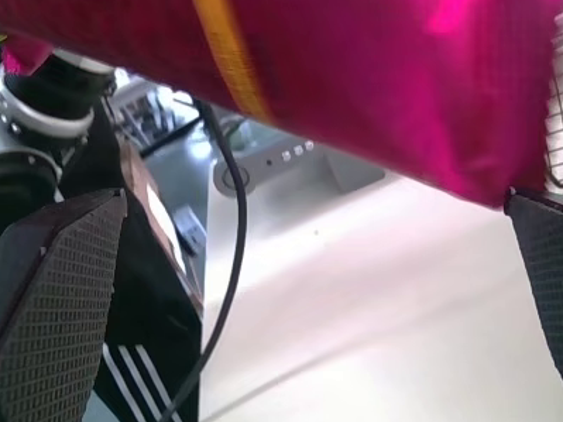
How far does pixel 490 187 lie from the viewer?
0.104 metres

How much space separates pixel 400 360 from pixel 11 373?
0.289 meters

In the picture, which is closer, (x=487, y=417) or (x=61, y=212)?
(x=61, y=212)

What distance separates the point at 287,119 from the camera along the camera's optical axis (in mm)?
112

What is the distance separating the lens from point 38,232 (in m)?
0.075

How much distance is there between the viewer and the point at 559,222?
0.279 feet

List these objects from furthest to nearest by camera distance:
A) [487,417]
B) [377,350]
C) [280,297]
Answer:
[280,297] > [377,350] > [487,417]

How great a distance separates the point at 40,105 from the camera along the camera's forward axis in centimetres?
34.6

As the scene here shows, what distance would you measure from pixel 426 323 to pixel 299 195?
228 millimetres

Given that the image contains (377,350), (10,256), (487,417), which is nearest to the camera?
(10,256)

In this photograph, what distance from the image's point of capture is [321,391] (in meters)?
0.330

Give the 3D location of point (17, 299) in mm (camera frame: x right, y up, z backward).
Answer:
(-30, -10, -64)

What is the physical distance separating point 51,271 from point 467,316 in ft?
0.980

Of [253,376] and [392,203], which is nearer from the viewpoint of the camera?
[253,376]

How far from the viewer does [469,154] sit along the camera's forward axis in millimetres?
102

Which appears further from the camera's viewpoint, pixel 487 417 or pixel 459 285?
pixel 459 285

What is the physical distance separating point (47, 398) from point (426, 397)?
0.860ft

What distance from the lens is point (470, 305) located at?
1.104 ft

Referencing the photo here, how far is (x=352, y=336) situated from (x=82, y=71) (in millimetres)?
238

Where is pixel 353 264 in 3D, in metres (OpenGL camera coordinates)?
(0.053, -0.039, -0.416)

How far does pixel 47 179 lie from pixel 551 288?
34.5 cm

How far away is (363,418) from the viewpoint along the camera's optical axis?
0.995 ft

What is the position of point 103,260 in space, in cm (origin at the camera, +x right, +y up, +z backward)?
(-2.9, -0.8, -9.0)
